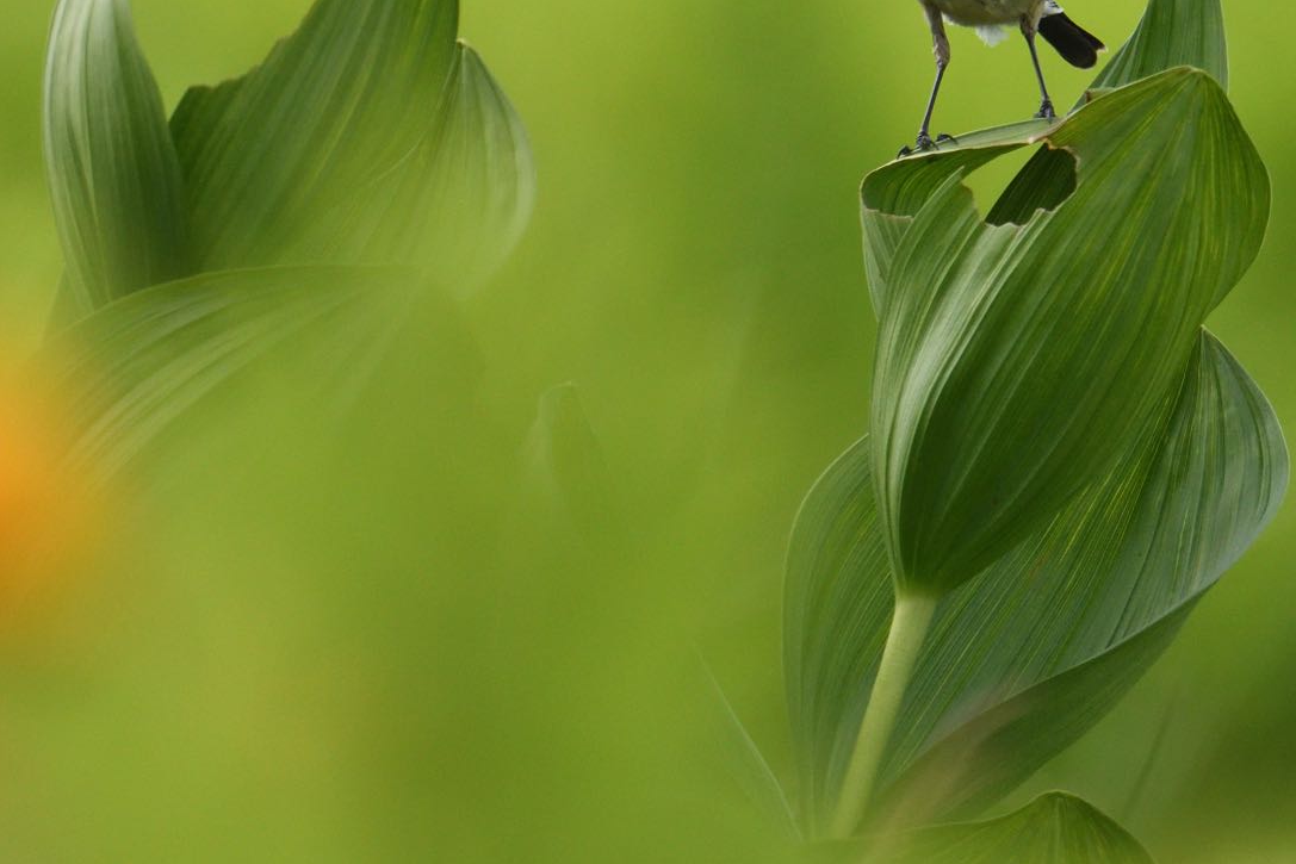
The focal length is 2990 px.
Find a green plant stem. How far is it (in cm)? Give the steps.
Location: (884, 708)
Opposite edges: (839, 837), (921, 592)
Apparent span = sqrt((921 - 839)^2 + (837 - 592)^2) = 258 px
Real span ≈ 7.6 cm
Distance = focal length * real span / apparent span = 2990 * 7.6 / 258 = 88.1 cm
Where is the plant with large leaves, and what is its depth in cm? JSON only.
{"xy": [271, 168], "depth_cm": 91.7}
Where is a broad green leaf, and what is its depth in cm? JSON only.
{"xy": [115, 100], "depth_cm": 89.0}
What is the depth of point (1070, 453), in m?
0.846
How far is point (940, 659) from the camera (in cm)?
89.9
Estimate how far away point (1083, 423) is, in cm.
84.2
